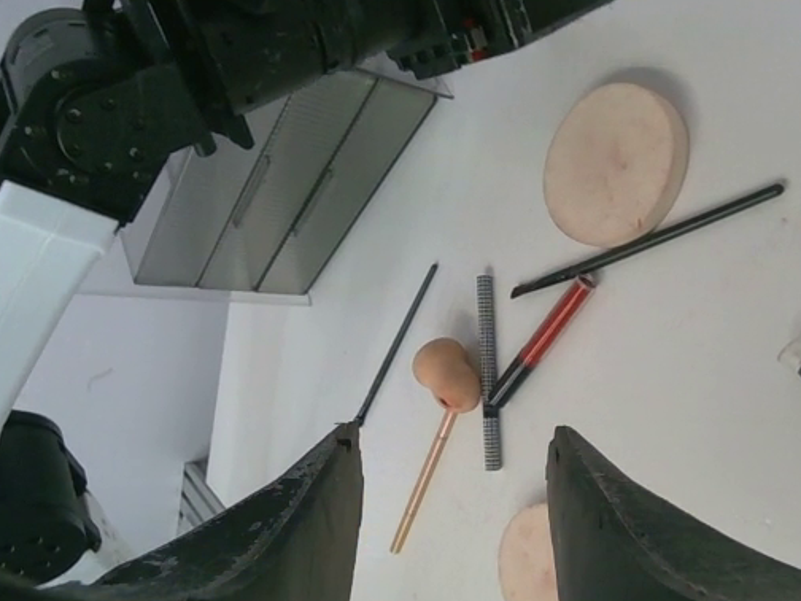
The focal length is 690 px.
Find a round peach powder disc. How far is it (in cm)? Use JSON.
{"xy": [617, 159], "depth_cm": 37.0}
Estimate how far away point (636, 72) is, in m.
0.376
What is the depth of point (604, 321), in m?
0.389
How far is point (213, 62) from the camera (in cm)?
27.9
